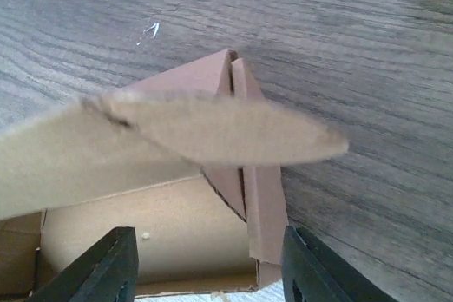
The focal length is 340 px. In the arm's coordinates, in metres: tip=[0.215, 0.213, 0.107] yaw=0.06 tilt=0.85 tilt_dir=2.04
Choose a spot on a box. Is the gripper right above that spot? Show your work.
Box: pixel (199, 216)
Spot straight below the gripper: (246, 245)
Error right in the image ≈ -0.047 m
Error up in the image ≈ 0.015 m
Image right, in the arm's axes = (cos(yaw), sin(yaw)) = (cos(0.06), sin(0.06)) = (0.998, 0.060)
Image up, in the arm's axes = (-sin(yaw), cos(yaw)) = (-0.060, 0.998)
Move = error right · image right + error up · image up = -0.047 · (0.998, 0.060) + 0.015 · (-0.060, 0.998) = (-0.048, 0.012) m
New position = tip + move = (0.215, 0.213) + (-0.048, 0.012) = (0.167, 0.225) m
Distance to move = √((-0.048)² + 0.012²) = 0.049 m
Lined up (within 0.02 m)? 0.049 ≥ 0.02, so no
